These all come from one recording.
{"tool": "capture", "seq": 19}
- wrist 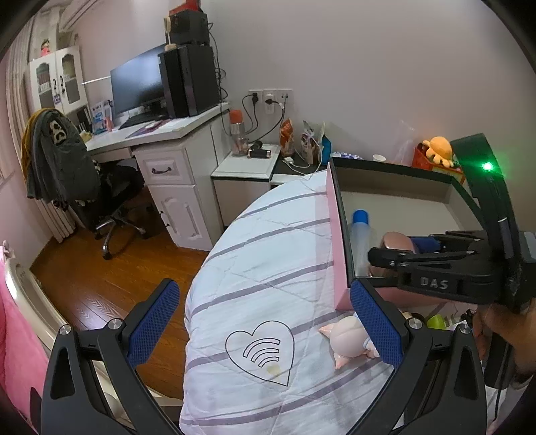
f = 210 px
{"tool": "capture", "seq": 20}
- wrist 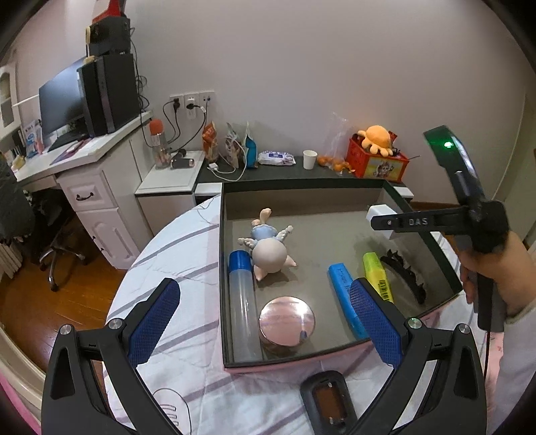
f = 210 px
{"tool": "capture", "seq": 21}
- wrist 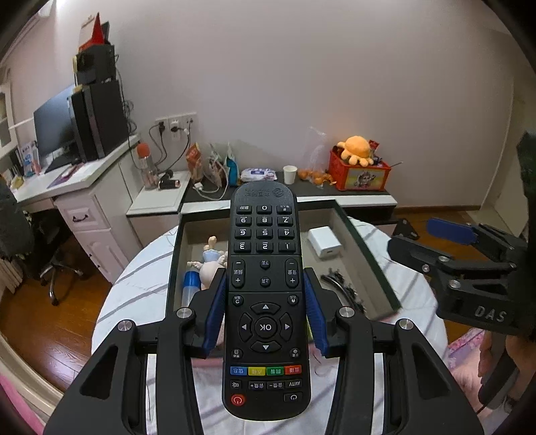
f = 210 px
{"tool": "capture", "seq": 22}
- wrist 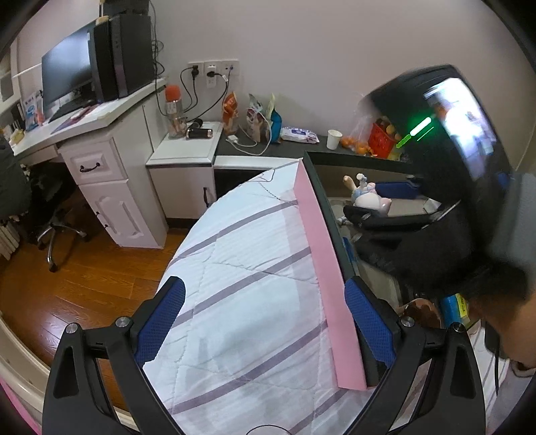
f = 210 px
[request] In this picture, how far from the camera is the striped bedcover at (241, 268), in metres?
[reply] 0.185
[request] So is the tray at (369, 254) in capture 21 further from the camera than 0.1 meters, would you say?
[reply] yes
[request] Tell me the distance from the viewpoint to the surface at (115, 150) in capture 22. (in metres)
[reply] 0.532
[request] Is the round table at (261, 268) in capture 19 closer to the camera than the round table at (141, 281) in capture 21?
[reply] yes
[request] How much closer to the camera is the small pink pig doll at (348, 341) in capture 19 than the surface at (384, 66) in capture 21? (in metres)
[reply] 0.671
